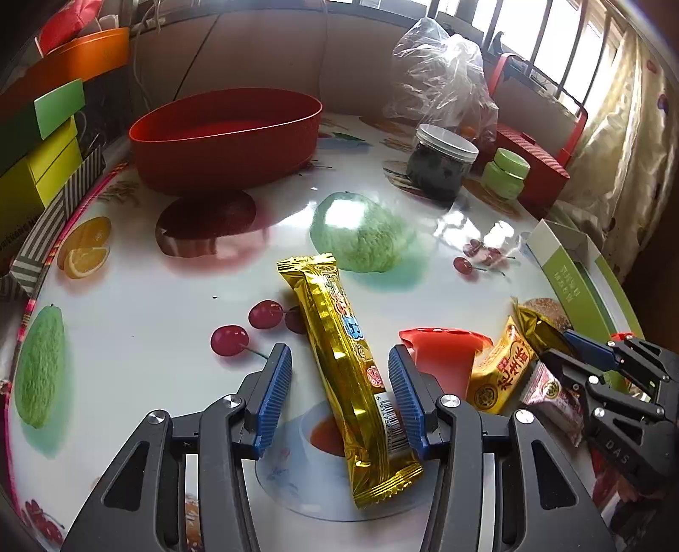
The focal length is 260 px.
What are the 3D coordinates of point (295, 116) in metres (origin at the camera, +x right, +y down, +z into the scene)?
(-0.055, -0.219, 0.284)

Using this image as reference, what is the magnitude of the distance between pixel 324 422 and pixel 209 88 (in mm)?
505

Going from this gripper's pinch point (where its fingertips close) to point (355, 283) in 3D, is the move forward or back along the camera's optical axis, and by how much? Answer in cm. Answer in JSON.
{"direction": "forward", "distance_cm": 3.3}

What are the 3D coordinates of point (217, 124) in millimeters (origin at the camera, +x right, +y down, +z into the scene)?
(-167, -224, 285)

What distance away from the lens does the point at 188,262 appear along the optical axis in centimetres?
15.1

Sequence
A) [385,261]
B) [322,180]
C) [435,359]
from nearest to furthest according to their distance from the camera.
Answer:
[435,359] < [385,261] < [322,180]

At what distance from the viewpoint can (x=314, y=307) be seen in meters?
0.125

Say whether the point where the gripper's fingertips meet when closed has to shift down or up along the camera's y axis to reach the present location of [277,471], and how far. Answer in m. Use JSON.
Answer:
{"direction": "down", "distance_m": 0.049}

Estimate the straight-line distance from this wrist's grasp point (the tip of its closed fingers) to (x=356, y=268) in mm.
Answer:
62

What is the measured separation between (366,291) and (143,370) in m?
0.140

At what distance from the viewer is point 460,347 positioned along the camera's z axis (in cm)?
10.8

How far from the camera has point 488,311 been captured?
168mm

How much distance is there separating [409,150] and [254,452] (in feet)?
1.225

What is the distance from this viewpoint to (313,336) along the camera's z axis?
12.3cm

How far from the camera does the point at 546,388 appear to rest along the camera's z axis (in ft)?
0.387

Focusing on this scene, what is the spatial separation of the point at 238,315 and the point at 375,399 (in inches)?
3.36

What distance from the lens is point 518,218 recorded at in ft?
0.893

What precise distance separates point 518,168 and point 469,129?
0.319 feet

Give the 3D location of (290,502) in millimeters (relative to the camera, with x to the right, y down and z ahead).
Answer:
(-21, 97, 85)

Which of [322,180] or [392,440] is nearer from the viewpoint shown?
[392,440]

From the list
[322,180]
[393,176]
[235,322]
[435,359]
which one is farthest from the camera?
[393,176]

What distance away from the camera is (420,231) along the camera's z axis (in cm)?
20.9

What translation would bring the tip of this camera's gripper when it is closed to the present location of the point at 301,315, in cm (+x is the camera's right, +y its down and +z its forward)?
(-2.0, -1.8, 1.4)

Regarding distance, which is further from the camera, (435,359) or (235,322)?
(235,322)

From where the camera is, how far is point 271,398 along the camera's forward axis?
0.084 meters

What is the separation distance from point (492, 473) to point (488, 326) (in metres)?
0.100
